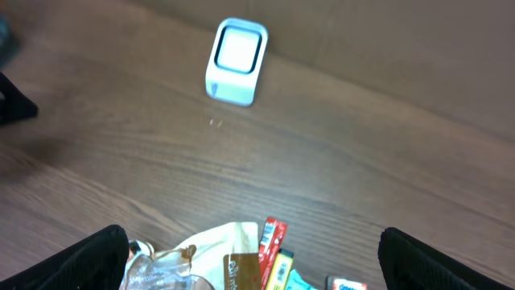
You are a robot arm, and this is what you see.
From the viewpoint of this photo, the glossy red wrapper strip is 40.3 centimeters away.
Lining my fingers up with the glossy red wrapper strip takes a sideways move of 2.9 centimeters to the right.
